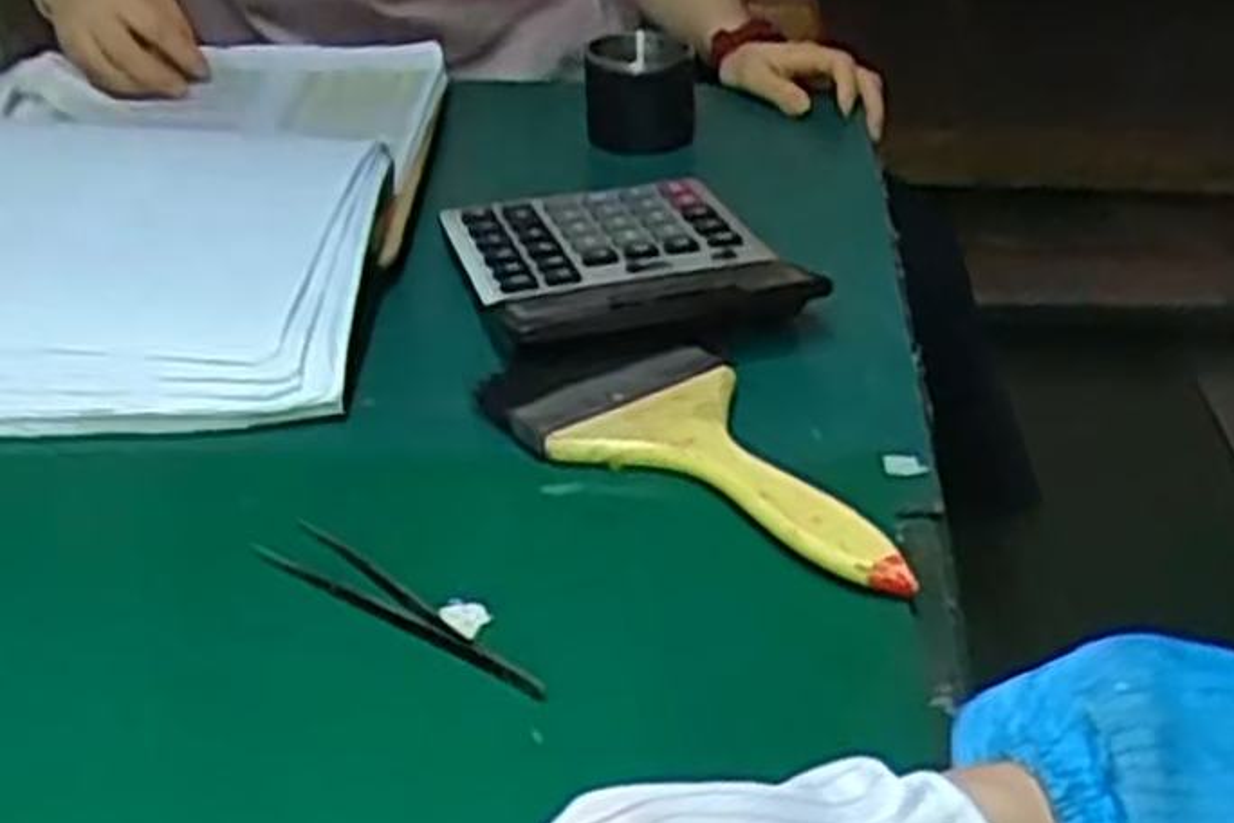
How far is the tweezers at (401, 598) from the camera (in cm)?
49.6
